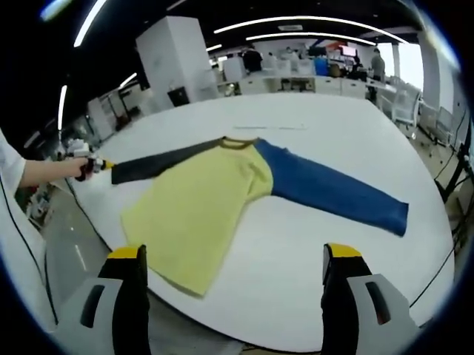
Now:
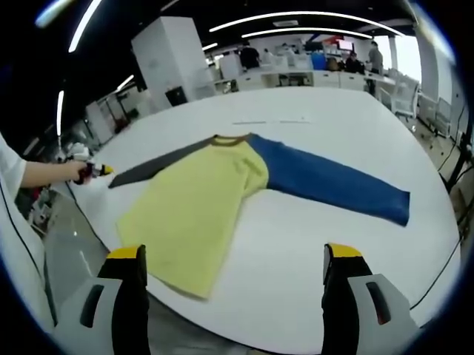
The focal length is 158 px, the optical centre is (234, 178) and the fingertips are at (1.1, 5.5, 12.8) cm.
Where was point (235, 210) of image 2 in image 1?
[238, 213]
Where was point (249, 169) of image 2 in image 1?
[254, 174]
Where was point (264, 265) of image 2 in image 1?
[263, 266]
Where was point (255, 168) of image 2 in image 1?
[260, 173]
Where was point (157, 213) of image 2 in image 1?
[160, 211]
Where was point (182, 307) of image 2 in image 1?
[180, 302]
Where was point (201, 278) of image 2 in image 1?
[201, 276]
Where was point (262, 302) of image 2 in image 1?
[259, 301]
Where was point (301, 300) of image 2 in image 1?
[300, 301]
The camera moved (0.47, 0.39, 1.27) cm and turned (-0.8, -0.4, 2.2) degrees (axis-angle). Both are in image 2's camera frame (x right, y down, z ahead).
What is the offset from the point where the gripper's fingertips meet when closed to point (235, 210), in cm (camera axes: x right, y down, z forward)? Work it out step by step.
In image 1: (238, 213)
Lens distortion: small
Corrected for the turn = (238, 213) rotated by (0.8, 0.4, -2.2) degrees = (240, 211)
Shift in x = 240 − 235 = 5 px, too small to triangulate
Depth by eye ≈ 26.2 cm
Right of the camera ≈ 0.3 cm
Down from the camera ≈ 5.5 cm
Offset = (right, down, depth) − fingertips = (0.3, 5.5, 26.2) − (1.1, 5.5, 12.8) = (-0.8, 0.0, 13.4) cm
Between the fingers? no
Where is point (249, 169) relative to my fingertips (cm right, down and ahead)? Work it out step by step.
In image 1: (254, 174)
Lens distortion: small
Corrected for the turn = (254, 174) rotated by (0.8, 0.4, -2.2) degrees = (255, 171)
Shift in x = 255 − 249 = 6 px, too small to triangulate
Depth by eye ≈ 33.8 cm
Right of the camera ≈ 3.4 cm
Down from the camera ≈ -1.8 cm
Offset = (right, down, depth) − fingertips = (3.4, -1.8, 33.8) − (1.1, 5.5, 12.8) = (2.3, -7.3, 21.0) cm
Between the fingers? no
